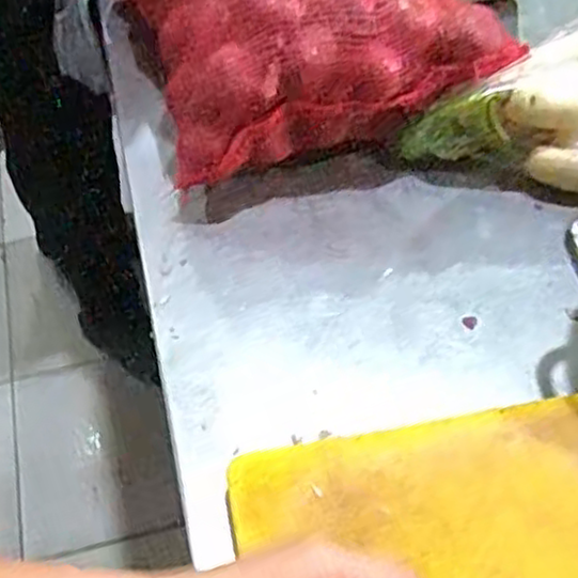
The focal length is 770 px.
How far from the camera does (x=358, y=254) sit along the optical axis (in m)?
0.650

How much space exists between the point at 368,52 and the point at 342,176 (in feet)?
0.385

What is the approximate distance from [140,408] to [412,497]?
1.257 meters

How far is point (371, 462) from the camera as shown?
495 mm

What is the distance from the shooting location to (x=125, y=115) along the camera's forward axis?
787 mm

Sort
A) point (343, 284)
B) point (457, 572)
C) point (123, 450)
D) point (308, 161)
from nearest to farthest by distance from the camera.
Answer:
1. point (457, 572)
2. point (343, 284)
3. point (308, 161)
4. point (123, 450)

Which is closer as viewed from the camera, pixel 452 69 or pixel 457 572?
pixel 457 572

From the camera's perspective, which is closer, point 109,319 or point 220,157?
point 220,157

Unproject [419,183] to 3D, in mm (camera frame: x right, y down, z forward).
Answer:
(118, -96, 714)

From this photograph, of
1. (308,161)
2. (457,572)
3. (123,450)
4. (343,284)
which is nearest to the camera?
(457,572)

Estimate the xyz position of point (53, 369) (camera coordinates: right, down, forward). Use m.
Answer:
(-0.514, 0.176, 1.650)

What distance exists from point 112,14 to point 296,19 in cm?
40.7

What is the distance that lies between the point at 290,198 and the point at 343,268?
0.100m

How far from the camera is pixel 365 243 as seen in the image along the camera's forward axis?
26.00 inches

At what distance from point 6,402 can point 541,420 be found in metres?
1.375

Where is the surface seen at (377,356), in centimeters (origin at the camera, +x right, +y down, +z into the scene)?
(6.6, 5.1, 58.2)

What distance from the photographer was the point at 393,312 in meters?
0.610

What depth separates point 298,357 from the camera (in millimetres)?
581

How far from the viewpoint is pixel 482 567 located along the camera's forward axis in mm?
458

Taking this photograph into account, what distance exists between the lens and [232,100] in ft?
2.076

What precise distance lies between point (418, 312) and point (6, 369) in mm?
1268

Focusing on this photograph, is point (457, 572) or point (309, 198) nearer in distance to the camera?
point (457, 572)

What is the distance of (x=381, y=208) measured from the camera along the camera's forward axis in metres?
0.694
